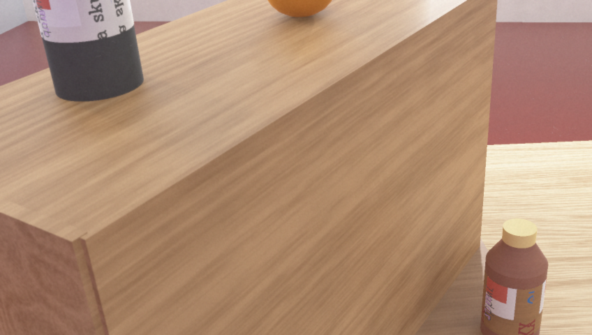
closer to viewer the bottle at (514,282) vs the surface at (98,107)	the surface at (98,107)
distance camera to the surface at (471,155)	710 millimeters
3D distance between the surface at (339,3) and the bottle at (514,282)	301 millimeters
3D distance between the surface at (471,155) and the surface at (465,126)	48 millimeters
